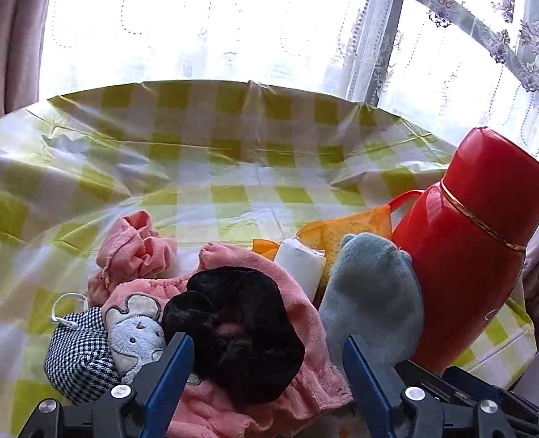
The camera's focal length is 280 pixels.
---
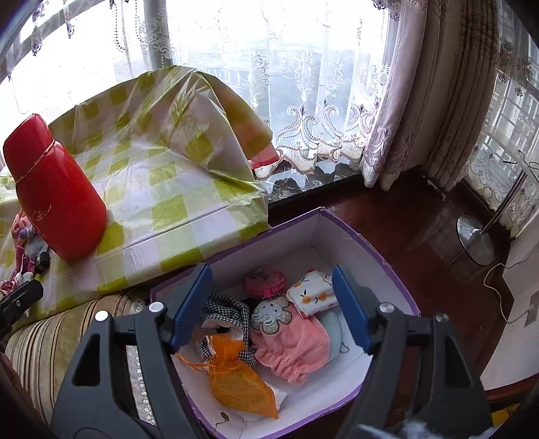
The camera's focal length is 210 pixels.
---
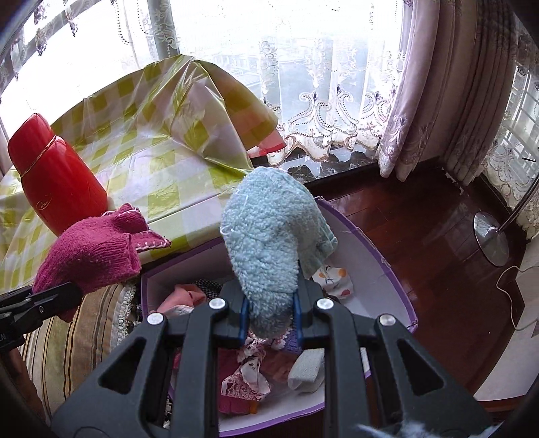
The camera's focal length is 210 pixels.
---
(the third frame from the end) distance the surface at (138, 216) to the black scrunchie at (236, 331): 0.196 metres.
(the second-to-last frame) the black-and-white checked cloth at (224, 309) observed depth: 0.265 metres.
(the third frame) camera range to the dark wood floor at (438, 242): 0.887 metres.
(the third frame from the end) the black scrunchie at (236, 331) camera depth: 0.142 metres.
